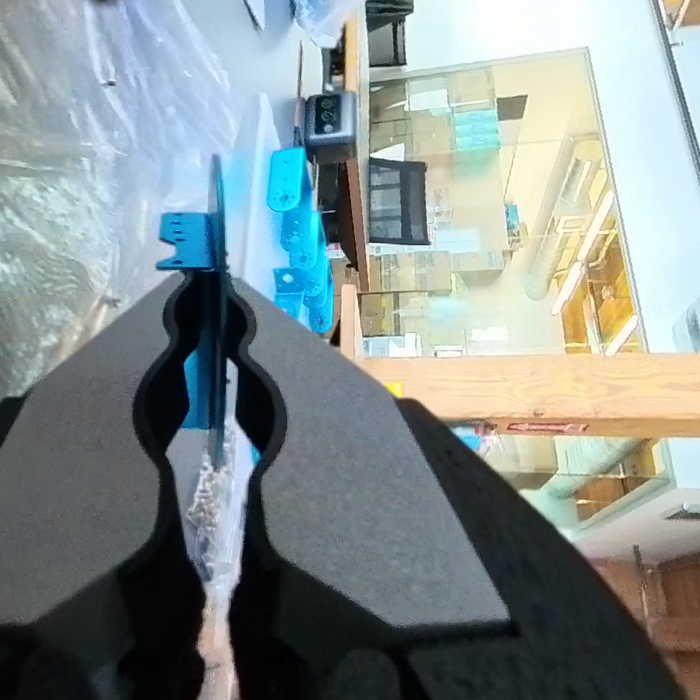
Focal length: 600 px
- viewer distance to the point at (90,274): 0.19 m
- camera distance the point at (614,157) minus the point at (488,380): 2.20 m
- distance from camera to the point at (343,3): 0.64 m
- the point at (674,517) depth value: 4.66 m
- 3D dist the point at (674,517) to the point at (90,274): 5.09 m
- the point at (201,337) depth from viewpoint: 0.13 m
